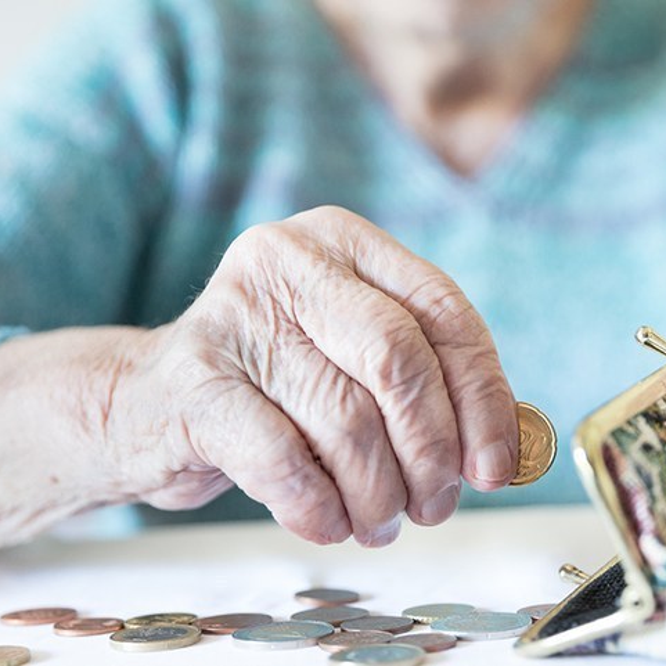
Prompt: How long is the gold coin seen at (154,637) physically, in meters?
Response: Roughly 0.023 m.

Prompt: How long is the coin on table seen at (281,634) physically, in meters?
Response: Roughly 0.026 m.

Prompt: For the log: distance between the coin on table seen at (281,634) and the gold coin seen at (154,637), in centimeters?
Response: Roughly 3.2 cm.

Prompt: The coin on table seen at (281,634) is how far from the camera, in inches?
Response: Roughly 16.7 in.

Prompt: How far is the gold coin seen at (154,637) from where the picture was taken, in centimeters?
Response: Roughly 42.5 cm.

